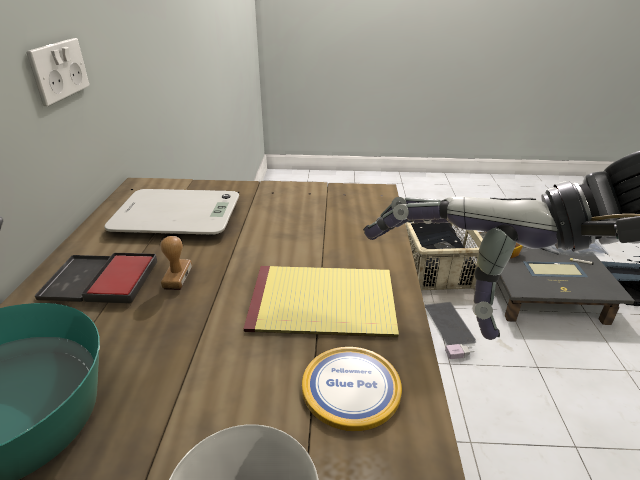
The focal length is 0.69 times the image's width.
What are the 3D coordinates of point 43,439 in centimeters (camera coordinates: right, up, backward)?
(-25.7, -18.5, -41.6)

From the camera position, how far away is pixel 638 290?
187.2cm

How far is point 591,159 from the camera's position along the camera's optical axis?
290.1 centimetres

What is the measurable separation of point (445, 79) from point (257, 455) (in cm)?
269.5

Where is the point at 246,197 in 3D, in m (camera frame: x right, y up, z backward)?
(-0.156, 0.090, -0.952)

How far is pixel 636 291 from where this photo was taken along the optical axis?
187.5 centimetres

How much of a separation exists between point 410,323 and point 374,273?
0.117 metres

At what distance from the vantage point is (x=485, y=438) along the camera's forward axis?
1.315 m

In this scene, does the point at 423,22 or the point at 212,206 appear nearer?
the point at 212,206

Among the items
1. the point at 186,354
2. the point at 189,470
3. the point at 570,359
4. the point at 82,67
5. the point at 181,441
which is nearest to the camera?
the point at 189,470

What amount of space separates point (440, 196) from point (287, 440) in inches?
97.40

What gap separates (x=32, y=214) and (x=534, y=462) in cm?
136.1

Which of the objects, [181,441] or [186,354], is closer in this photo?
[181,441]

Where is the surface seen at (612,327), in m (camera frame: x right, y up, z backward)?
(1.122, -0.336, -1.720)

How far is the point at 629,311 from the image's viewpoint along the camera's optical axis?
1799 mm

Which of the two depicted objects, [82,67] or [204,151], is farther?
[204,151]

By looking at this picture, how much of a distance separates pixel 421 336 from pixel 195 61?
129.9 centimetres

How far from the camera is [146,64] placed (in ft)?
3.724

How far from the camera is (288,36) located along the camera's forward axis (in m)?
2.597

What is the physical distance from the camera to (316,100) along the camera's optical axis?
2783 millimetres

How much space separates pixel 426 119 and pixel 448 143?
22.2 centimetres

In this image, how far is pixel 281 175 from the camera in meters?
2.932

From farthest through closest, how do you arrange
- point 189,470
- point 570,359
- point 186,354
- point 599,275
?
1. point 599,275
2. point 570,359
3. point 186,354
4. point 189,470
